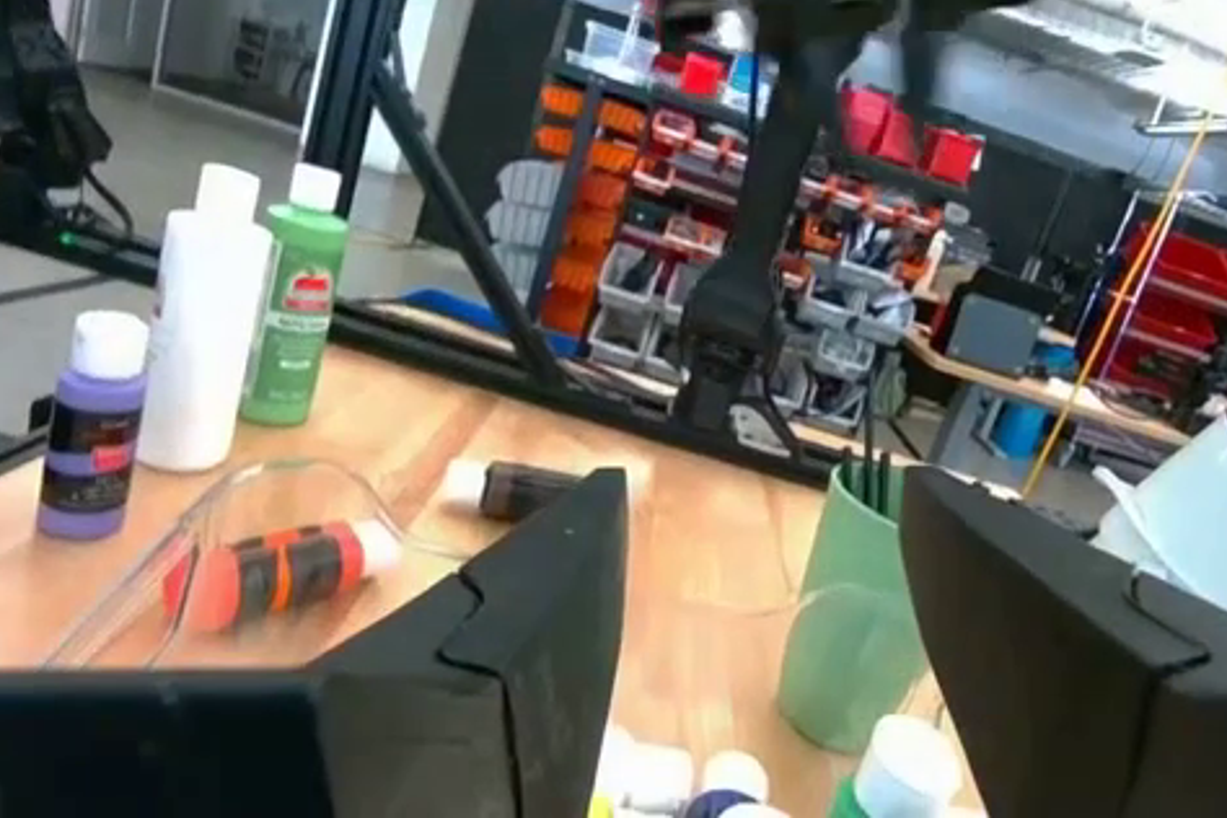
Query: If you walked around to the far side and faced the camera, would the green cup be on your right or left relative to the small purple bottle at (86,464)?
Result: left
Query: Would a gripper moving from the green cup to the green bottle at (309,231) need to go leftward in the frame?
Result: yes
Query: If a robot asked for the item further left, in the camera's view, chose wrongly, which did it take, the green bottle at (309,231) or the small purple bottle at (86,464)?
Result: the green bottle
